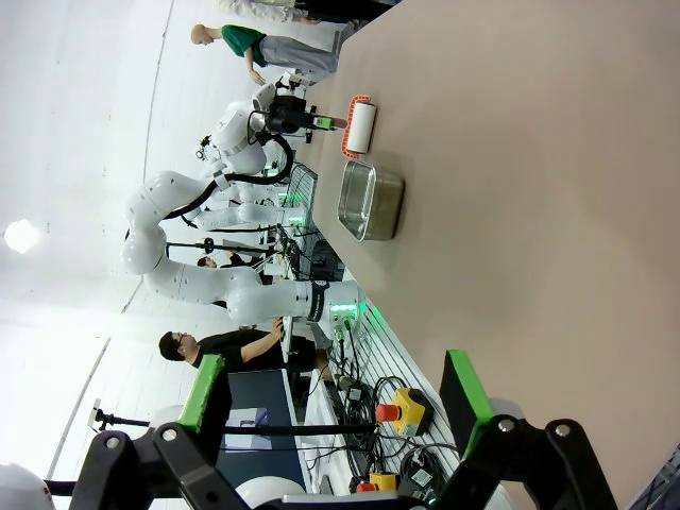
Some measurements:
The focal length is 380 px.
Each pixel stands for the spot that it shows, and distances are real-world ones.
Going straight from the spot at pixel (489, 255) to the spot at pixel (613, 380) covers 20 centimeters.
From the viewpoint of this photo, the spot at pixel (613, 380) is 23 centimeters away.
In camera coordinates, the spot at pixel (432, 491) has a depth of 64 centimeters.
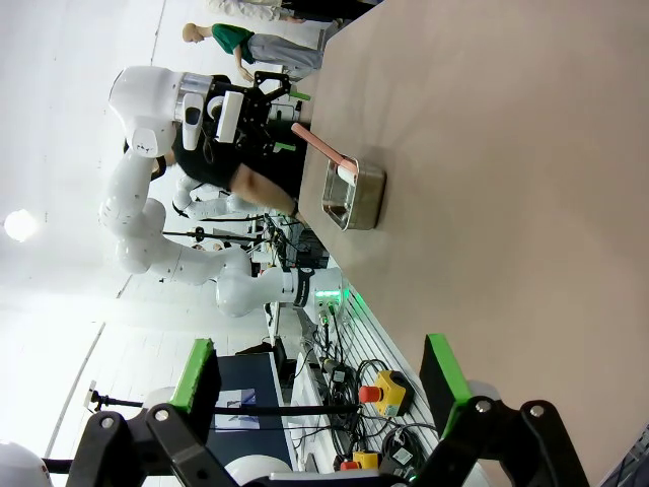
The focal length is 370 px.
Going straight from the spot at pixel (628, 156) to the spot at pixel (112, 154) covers 407 centimeters.
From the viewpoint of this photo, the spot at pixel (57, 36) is 272 centimeters away.
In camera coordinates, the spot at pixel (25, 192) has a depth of 309 centimeters.
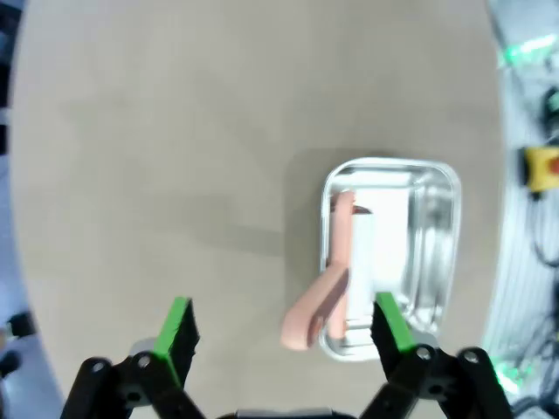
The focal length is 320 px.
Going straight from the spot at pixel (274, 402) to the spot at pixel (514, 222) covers 52 centimeters.
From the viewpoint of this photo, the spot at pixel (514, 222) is 48 centimeters away.
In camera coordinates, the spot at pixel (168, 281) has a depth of 31 centimeters.
